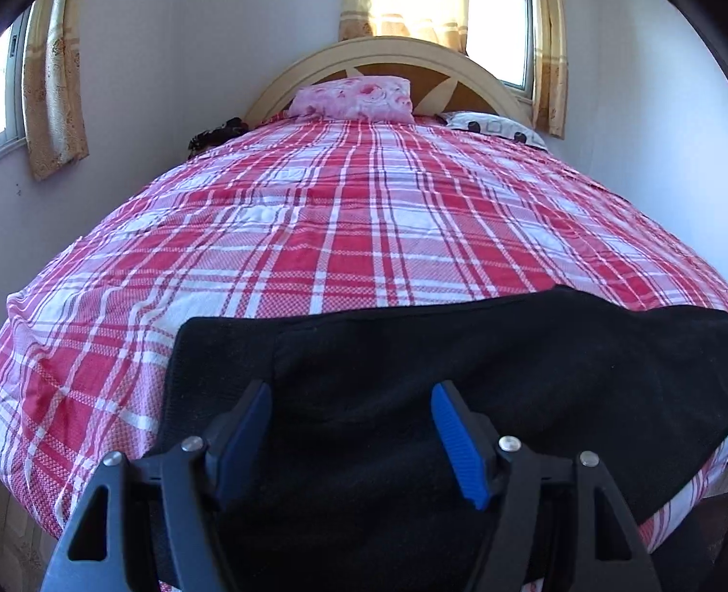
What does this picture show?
It shows a bed with a red and white plaid cover and a black cloth lying across its near end, seen from behind a robot gripper.
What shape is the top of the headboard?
The top of the headboard is a rounded arch.
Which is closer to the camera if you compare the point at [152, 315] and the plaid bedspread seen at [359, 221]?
The point at [152, 315].
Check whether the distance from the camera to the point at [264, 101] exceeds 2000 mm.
No.
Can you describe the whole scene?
A bed with a red and white plaid cover stands in a room with pale walls and curtained windows. Pillows rest by the headboard at the far end, and a black cloth is spread over the near end. Dark gripper fingers reach in from the bottom of the view.
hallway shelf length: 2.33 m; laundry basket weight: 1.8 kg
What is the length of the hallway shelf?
2.33 m
